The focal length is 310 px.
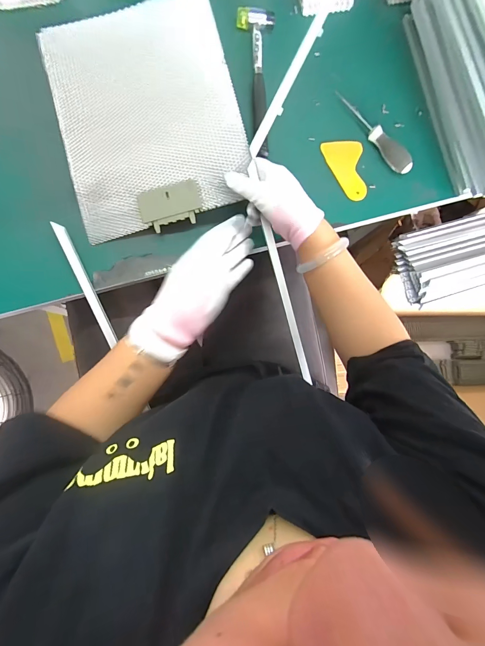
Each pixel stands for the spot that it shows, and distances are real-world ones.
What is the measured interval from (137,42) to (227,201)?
0.886 ft

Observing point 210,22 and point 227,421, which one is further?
point 210,22

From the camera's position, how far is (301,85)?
1.655 ft

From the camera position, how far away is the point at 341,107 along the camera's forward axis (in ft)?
1.653

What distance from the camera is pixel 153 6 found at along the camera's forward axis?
442 mm

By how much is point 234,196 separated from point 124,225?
0.530ft

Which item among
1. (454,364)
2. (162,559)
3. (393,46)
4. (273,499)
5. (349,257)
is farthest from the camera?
(454,364)

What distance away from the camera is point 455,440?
249 mm

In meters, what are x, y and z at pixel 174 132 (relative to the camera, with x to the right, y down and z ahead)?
(-0.098, -0.272, 0.438)

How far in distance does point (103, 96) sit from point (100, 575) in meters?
0.555

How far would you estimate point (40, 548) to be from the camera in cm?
18.4

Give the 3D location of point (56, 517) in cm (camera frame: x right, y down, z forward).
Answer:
(-12.5, 13.1, 20.6)

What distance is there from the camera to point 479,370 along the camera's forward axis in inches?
41.99

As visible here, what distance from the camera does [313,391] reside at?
0.359m

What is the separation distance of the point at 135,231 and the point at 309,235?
24.3 centimetres

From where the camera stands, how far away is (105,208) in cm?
43.5

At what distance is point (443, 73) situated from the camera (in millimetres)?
489

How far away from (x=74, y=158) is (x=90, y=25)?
0.200 meters

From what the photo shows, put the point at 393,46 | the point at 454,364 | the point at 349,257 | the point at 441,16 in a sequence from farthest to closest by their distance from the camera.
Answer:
the point at 454,364, the point at 393,46, the point at 441,16, the point at 349,257

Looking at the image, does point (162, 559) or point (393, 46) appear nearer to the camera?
point (162, 559)

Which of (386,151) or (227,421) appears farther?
(386,151)

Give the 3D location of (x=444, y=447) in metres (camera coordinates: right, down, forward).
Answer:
(0.163, 0.100, 0.247)

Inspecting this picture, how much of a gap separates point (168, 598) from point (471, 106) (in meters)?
0.672
